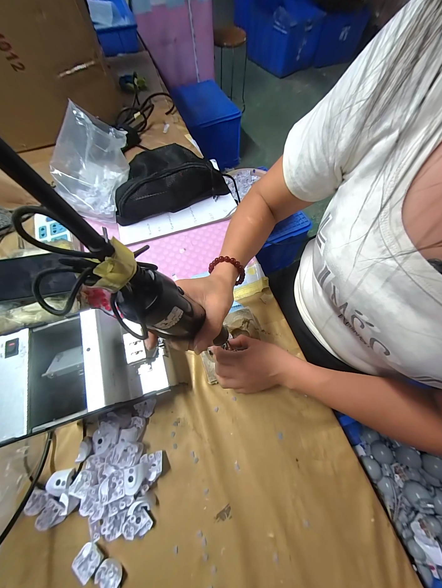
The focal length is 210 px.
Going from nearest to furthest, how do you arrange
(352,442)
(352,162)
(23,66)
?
(352,162) < (352,442) < (23,66)

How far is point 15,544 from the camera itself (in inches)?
11.75

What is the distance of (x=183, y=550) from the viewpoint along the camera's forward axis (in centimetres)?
29.3

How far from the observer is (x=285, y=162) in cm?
26.8

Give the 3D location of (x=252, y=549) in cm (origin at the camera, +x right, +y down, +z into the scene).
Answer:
(4.4, 35.9, 28.9)

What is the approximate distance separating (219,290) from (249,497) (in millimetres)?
326

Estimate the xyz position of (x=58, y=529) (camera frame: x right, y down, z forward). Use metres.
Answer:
(-0.245, 0.355, 0.310)

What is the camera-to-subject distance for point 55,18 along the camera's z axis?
0.535m

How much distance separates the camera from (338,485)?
317 mm

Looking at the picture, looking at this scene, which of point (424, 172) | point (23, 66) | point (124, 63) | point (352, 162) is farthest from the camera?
point (124, 63)

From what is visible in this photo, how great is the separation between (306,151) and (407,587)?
23.46 inches

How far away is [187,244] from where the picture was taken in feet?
1.605

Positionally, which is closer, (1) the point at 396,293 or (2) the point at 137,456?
(1) the point at 396,293

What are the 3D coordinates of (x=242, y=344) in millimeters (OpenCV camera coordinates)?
(36, 83, 340)

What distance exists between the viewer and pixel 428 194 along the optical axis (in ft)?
0.523

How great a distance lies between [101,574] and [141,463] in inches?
5.37

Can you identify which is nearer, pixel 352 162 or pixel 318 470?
pixel 352 162

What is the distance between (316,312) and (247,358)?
135mm

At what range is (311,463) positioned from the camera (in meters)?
0.327

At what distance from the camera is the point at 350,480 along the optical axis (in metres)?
0.319

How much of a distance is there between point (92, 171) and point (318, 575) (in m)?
0.901

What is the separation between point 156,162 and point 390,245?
522 millimetres

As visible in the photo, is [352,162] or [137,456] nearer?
[352,162]
